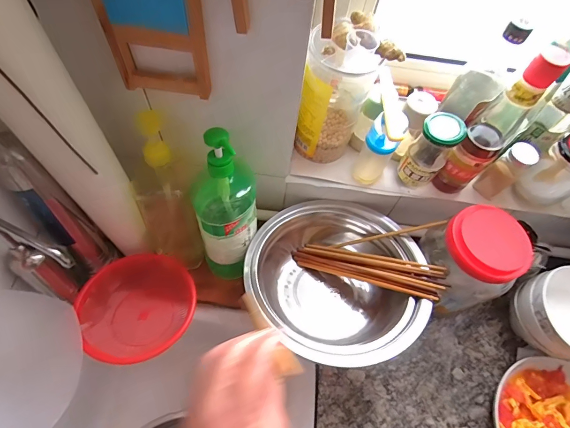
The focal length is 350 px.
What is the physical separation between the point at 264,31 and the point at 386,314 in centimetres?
45.8

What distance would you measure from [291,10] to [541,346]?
613 mm

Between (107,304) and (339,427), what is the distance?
424mm

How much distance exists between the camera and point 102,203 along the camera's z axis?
1.518ft

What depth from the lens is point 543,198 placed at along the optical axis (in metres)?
0.57

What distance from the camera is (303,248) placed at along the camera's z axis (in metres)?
0.64

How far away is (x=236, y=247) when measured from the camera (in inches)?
21.52

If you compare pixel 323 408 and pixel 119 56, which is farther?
pixel 323 408

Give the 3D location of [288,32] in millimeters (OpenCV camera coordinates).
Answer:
(4, -187, 357)

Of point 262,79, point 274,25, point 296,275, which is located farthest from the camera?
point 296,275

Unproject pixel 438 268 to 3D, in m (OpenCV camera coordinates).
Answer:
(0.236, 0.083, 0.531)

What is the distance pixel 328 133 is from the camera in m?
0.56

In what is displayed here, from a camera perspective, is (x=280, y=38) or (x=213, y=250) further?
(x=213, y=250)

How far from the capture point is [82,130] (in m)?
0.37

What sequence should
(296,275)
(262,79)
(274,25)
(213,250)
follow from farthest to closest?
(296,275), (213,250), (262,79), (274,25)

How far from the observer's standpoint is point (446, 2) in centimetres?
90.7

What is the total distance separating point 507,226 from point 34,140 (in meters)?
0.62

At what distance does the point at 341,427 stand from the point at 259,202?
0.40 meters

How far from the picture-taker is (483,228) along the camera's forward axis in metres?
0.51

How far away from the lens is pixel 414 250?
568 millimetres

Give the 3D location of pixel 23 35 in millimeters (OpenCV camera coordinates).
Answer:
(-211, -144, 279)

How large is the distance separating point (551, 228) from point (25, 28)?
82.5 centimetres

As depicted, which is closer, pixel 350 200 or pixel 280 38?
pixel 280 38
